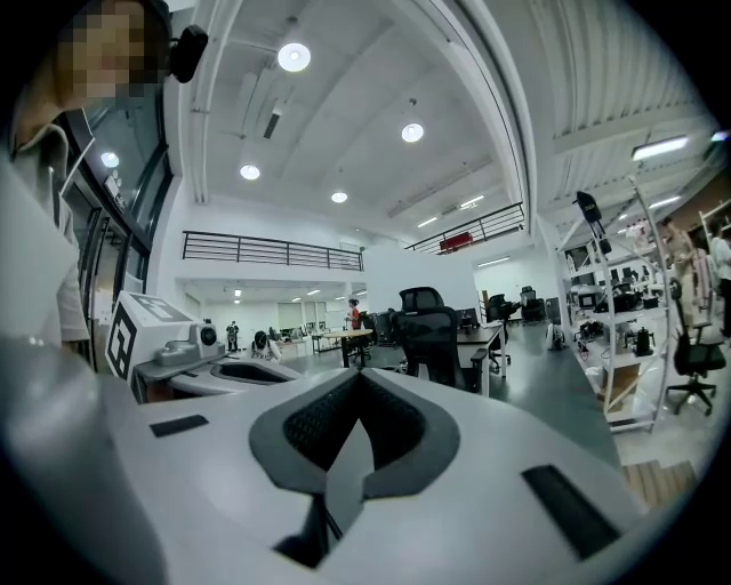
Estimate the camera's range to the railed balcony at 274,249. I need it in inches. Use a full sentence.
Relative to the camera, the railed balcony at 274,249 sits at a depth of 202.3 inches.
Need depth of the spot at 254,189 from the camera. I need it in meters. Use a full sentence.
The camera sees the spot at 254,189 at a depth of 4.761 meters.
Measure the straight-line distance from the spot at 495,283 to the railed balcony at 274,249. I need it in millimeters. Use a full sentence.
The actual distance between the spot at 495,283 and the railed balcony at 274,249 is close to 7718 millimeters.
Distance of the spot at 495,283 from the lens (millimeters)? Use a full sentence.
From the lens, the spot at 495,283 is about 5359 millimeters away.
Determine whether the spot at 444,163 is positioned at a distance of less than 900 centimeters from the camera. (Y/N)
Y
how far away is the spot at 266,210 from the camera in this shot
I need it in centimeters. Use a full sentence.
The camera is separated from the spot at 266,210 by 521.2 centimeters.
